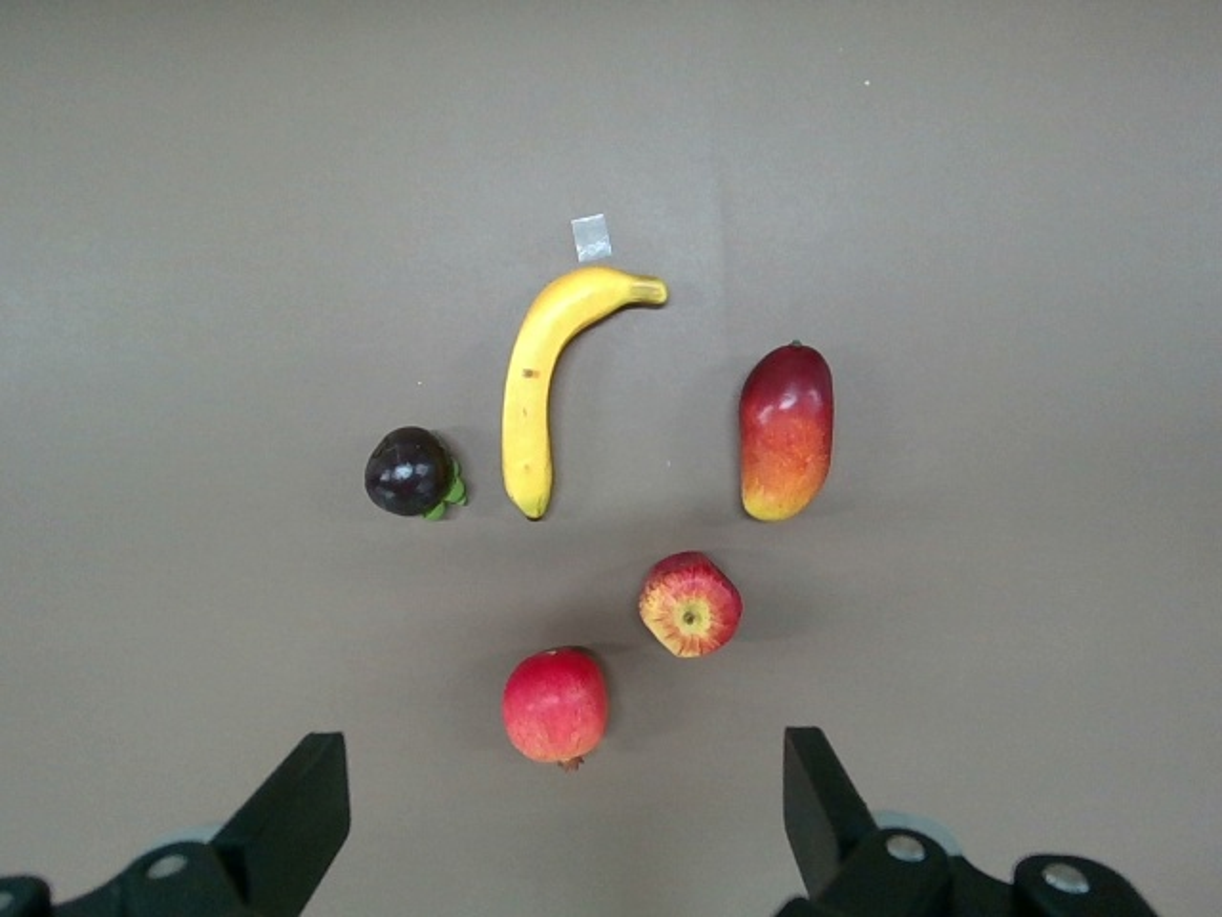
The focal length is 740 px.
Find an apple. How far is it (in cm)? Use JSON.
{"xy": [690, 602], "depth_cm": 50.1}
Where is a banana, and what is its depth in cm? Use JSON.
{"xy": [592, 291], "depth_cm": 50.1}
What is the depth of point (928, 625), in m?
0.555
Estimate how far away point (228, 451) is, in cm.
55.5
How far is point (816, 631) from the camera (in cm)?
55.9
